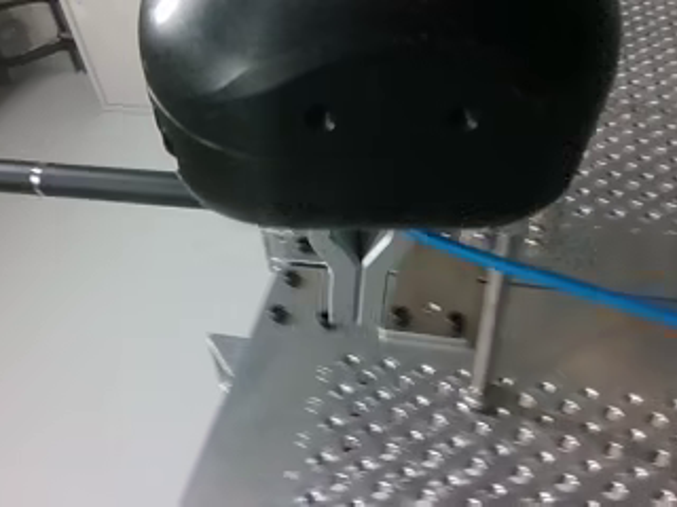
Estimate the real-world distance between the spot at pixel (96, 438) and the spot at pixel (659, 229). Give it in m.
Around 1.041 metres

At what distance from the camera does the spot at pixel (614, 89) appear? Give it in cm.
Around 51.9 centimetres

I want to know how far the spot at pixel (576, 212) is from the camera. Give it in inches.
Around 16.7 inches

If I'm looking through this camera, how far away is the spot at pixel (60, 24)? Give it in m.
Around 2.019 metres

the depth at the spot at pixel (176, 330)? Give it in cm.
Around 130.8 centimetres

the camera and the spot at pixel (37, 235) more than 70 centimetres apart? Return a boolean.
True

